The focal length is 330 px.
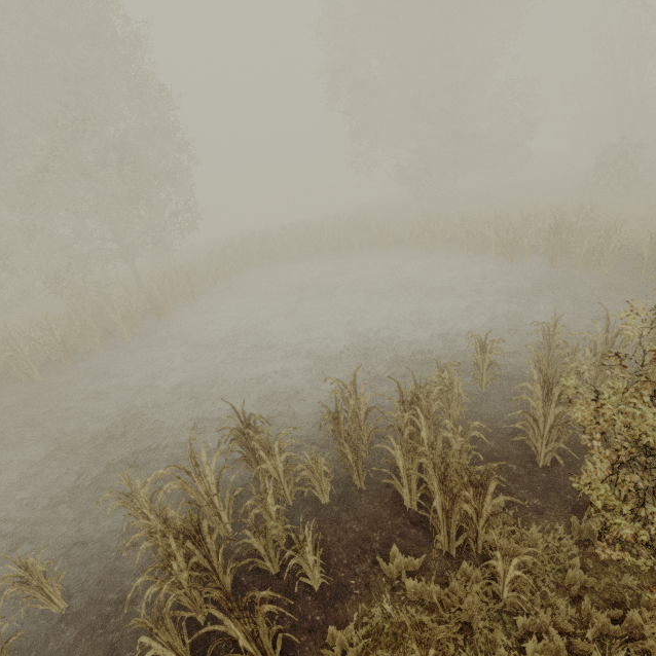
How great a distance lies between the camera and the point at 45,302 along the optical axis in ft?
69.1

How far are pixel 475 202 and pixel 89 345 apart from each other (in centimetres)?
2535

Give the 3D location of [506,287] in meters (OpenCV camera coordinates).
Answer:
(6.49, -1.49, 11.98)

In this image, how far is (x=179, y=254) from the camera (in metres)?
29.0

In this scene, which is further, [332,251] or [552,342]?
[332,251]

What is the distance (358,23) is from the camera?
2487 centimetres

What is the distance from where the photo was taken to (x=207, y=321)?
1458 cm

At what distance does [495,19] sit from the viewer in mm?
25932

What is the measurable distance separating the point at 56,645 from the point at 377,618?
4.42m

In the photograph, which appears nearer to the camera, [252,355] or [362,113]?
[252,355]

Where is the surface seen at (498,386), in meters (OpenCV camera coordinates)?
(3.83, 1.30, 7.41)

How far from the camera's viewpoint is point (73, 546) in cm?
581

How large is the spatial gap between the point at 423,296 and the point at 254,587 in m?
10.5

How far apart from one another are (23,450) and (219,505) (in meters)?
7.11

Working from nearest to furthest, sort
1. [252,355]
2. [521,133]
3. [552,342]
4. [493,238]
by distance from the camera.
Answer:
[552,342] → [252,355] → [493,238] → [521,133]

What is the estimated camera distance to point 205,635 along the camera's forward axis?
4.25 metres

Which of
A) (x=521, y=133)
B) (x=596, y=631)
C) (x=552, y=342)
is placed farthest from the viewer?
(x=521, y=133)

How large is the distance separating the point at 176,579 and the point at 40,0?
2141 centimetres

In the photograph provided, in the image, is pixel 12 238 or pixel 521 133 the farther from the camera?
pixel 521 133

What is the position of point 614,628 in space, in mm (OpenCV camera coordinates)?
(3000, 3148, 3451)
